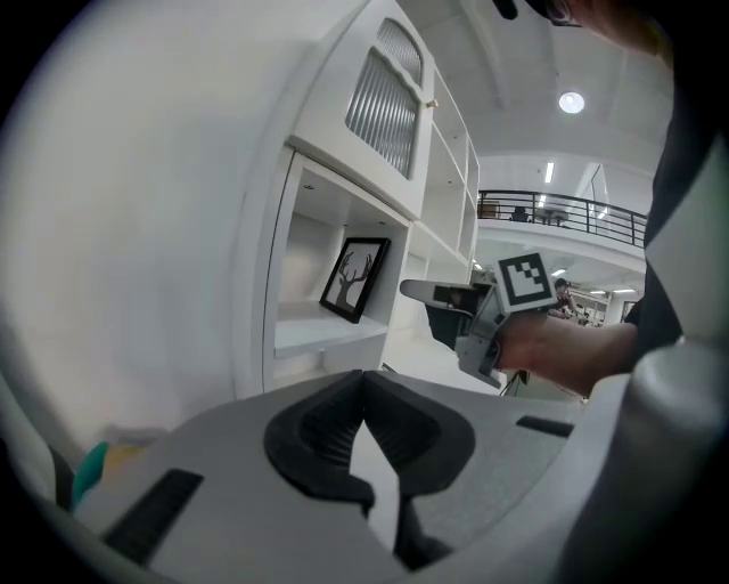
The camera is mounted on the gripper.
Input: Please tell me the depth of point (x=295, y=301) as seen from the camera.
(A) 0.74 m
(B) 0.29 m
(C) 0.46 m
Output: C
Input: How far is point (x=463, y=275) from me, looking through this camera?
(A) 0.62 m
(B) 0.91 m
Output: B
Input: Camera-wise, point (x=344, y=282) or point (x=467, y=366), which is closer?
(A) point (x=344, y=282)
(B) point (x=467, y=366)
Output: B
